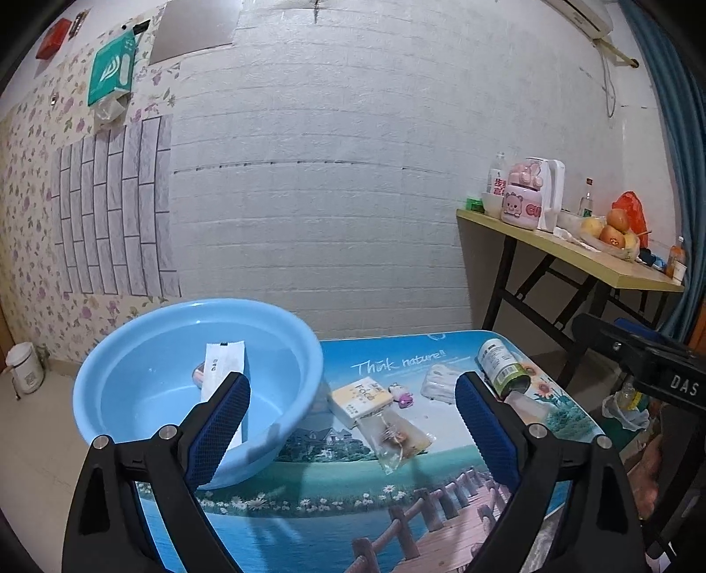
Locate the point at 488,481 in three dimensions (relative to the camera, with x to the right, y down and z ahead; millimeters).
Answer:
(135, 182, 200)

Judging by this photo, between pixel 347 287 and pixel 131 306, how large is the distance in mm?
804

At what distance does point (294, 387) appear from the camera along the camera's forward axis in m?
0.259

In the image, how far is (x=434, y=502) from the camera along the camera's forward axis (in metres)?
0.186

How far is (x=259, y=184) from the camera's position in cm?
68.3

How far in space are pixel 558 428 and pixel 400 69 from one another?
919 mm

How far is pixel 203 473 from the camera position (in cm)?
6.2

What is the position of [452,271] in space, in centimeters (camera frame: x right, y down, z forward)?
(35.0, -9.6, 89.9)

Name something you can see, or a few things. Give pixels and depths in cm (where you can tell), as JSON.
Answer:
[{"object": "small pink toy", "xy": [403, 393], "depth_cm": 30.7}, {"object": "side table", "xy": [574, 256], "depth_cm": 38.0}, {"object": "white packet", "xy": [223, 375]}, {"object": "blue basin", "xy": [133, 348], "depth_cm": 24.1}, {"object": "yellow-and-white carton", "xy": [362, 399], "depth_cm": 28.6}, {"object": "pink container", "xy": [521, 203], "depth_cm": 53.1}]

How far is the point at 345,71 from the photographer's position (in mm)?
567

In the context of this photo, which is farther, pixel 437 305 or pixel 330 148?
pixel 437 305

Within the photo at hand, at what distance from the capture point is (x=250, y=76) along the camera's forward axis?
0.531m

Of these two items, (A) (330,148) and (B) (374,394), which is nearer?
(B) (374,394)

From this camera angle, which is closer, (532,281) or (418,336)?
(418,336)

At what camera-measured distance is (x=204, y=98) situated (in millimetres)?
532

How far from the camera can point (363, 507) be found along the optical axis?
184 mm

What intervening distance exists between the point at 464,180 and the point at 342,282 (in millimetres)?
519

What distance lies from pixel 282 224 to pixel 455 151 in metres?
0.580
